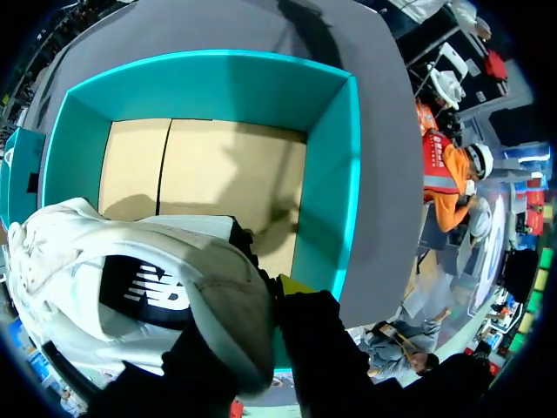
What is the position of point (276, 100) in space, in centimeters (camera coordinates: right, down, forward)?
(0.6, -12.0, 18.4)

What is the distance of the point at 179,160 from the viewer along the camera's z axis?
241 millimetres

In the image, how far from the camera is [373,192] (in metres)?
0.281

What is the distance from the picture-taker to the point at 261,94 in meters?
0.175

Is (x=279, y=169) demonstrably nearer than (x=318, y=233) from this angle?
No

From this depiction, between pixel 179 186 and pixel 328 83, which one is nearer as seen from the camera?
pixel 328 83

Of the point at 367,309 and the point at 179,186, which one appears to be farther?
the point at 367,309

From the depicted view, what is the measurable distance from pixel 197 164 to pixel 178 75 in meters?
0.132

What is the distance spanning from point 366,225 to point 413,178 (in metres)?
0.158

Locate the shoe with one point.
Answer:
(130, 287)

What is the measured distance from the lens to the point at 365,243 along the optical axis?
0.282m

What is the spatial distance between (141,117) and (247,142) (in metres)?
0.188

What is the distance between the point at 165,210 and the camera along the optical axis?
242 mm

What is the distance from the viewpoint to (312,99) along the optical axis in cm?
17.1

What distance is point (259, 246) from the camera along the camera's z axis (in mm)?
258

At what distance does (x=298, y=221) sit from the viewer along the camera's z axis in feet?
0.856

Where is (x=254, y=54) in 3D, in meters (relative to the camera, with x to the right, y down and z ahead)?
(-0.014, -0.129, 0.115)

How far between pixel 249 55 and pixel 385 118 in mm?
296
